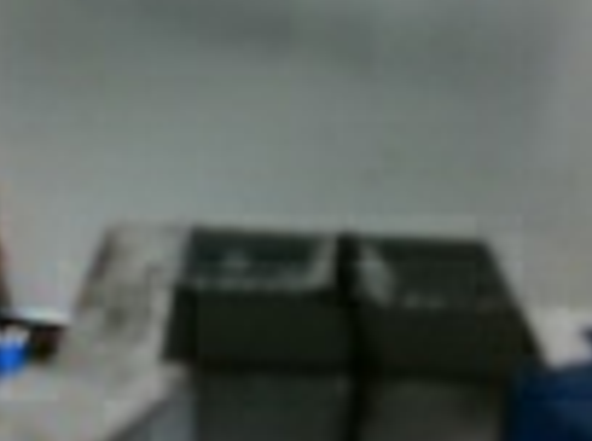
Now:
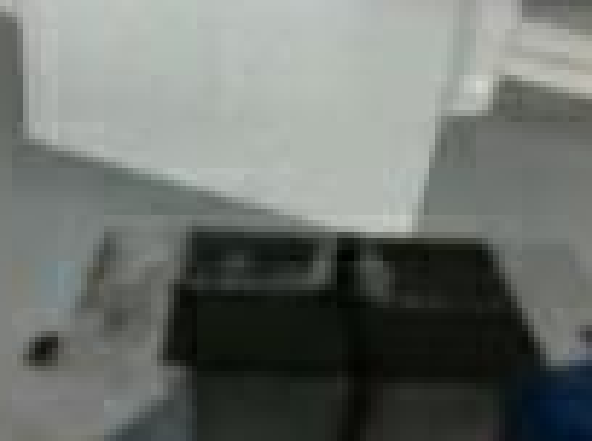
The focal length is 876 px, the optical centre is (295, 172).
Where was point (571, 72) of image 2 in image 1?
out of view
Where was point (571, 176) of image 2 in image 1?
out of view
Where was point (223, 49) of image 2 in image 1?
out of view
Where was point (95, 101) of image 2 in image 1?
out of view
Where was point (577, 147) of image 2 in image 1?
out of view
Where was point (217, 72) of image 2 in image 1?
out of view
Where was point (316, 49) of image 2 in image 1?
out of view
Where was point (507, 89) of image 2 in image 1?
out of view
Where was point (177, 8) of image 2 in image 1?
out of view
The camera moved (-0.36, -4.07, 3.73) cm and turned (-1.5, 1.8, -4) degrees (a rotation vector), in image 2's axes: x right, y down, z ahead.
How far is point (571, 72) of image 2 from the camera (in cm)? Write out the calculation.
In image 1: out of view, so can't triangulate
Depth ≈ 10.0 cm
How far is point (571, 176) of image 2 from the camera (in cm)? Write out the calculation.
In image 1: out of view, so can't triangulate
Depth ≈ 12.0 cm
